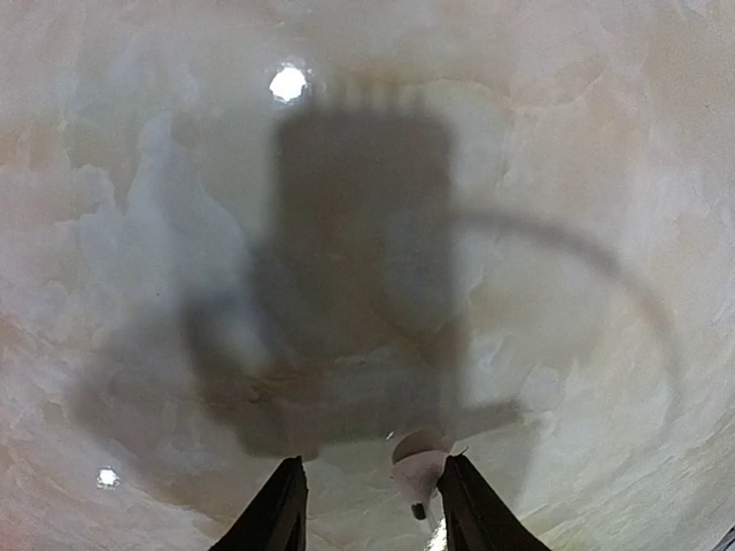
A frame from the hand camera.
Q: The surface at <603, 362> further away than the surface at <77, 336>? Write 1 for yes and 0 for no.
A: 1
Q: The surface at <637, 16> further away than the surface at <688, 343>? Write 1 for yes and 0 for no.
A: 0
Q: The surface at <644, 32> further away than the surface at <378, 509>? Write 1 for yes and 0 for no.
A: 0
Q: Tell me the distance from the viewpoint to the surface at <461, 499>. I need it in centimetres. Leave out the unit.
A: 7.2
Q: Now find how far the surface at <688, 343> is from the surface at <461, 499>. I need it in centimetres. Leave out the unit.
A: 10.4
